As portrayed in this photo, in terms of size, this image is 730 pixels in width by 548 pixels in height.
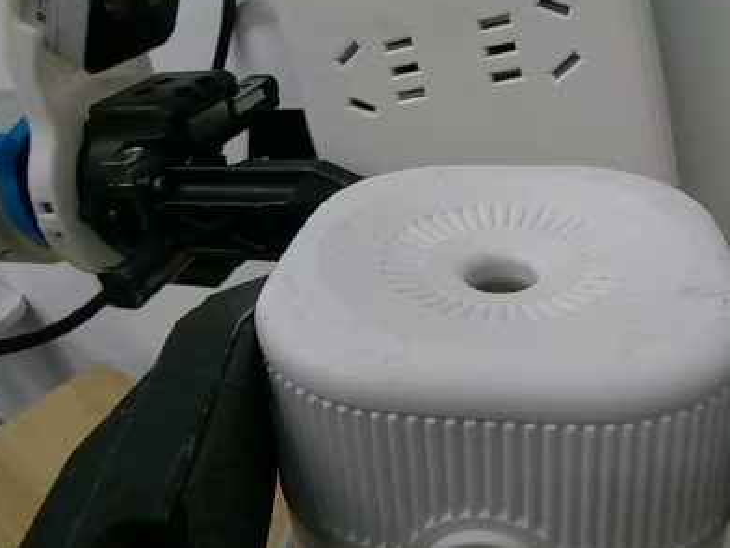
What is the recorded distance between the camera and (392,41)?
154 millimetres

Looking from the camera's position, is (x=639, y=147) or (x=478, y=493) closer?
(x=478, y=493)

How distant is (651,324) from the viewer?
0.072m

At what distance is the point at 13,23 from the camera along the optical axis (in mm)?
183

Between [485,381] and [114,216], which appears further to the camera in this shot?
[114,216]

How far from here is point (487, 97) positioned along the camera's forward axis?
15.0 cm

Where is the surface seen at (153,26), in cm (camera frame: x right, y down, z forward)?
(-6.0, -7.0, 20.5)

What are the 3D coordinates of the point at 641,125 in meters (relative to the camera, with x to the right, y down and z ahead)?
(0.056, -0.030, 0.141)

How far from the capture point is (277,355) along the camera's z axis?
78mm

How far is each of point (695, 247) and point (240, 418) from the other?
5.6 cm

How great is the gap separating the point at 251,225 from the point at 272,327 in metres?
0.115

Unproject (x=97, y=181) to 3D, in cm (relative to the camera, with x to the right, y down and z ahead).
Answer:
(-7.2, -2.5, 20.0)

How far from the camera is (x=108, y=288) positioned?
0.210 metres

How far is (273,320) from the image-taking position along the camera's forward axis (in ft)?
0.264

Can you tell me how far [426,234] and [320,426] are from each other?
0.032 m

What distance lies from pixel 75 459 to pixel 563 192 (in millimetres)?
71

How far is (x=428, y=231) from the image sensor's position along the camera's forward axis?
0.098 meters

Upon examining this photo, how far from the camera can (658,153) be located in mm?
144

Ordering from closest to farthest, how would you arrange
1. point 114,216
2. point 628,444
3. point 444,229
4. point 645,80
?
point 628,444 < point 444,229 < point 645,80 < point 114,216

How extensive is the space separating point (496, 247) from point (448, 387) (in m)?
0.030

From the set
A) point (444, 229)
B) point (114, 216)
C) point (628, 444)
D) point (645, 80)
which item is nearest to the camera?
point (628, 444)

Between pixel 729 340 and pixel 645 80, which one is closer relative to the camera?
pixel 729 340

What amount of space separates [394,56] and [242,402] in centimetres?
9.8
